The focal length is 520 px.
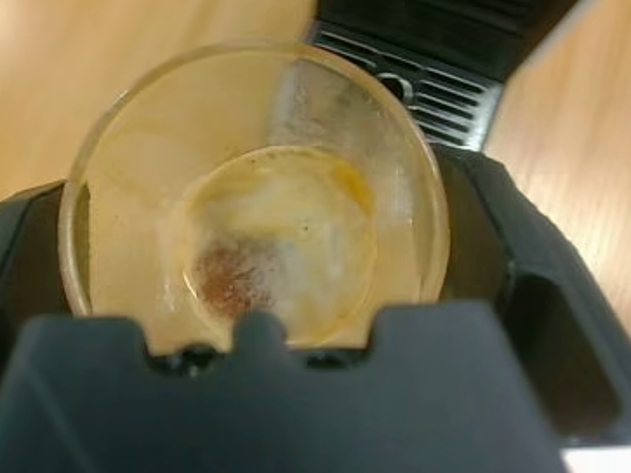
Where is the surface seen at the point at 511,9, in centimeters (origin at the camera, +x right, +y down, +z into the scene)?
(6.5, -7.6, 17.9)

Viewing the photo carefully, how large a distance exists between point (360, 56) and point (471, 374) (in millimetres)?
186

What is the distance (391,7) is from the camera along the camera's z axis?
0.197 metres

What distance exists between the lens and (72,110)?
231 mm

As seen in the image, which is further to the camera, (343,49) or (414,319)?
(343,49)

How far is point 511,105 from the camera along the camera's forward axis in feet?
0.808

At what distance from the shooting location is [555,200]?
0.786ft

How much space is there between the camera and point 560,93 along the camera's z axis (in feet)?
0.817

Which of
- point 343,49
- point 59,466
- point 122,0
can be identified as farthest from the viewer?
point 122,0

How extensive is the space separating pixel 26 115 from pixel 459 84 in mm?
197

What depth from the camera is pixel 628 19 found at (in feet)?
0.845

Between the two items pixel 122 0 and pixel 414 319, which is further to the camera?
pixel 122 0

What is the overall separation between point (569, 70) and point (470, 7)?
9.2 cm

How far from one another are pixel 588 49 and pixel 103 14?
0.233 metres

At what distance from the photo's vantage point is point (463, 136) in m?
0.215

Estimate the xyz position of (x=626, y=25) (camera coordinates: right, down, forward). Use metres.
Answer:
(0.146, -0.100, 0.257)

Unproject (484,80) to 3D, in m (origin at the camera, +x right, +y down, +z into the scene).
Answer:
(0.069, -0.064, 0.220)

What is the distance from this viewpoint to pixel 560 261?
8.3cm

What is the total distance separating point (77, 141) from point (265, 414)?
21.8 cm

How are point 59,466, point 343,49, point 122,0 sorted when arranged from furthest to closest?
point 122,0 → point 343,49 → point 59,466

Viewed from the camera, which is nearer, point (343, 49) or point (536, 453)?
point (536, 453)

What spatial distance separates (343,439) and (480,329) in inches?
0.79

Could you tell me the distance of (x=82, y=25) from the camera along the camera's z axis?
0.239 meters
